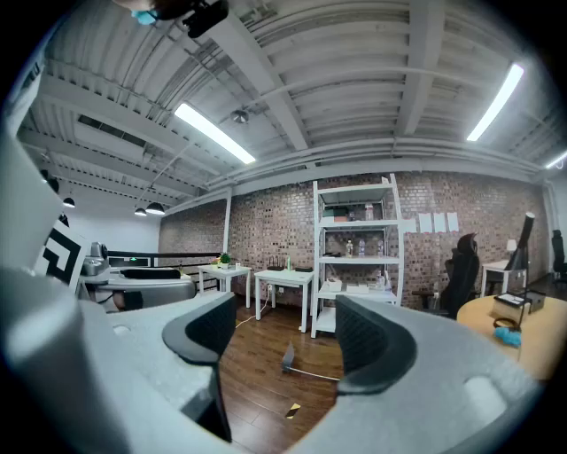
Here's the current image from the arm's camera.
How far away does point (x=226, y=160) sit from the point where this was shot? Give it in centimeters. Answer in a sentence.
The estimated depth of point (x=226, y=160) from the camera is 261.2 centimeters.
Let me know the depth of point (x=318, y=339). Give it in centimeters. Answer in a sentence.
Point (x=318, y=339) has a depth from the camera of 133.1 centimeters.
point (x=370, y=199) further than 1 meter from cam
yes
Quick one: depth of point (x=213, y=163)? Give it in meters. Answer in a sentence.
The distance between the lens and point (x=213, y=163) is 2.601 meters.
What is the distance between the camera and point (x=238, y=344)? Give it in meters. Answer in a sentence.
Measured from the camera, point (x=238, y=344) is 1.184 meters away.
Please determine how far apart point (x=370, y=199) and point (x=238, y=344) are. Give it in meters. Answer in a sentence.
Measured point to point, point (x=370, y=199) and point (x=238, y=344) are 2.565 meters apart.
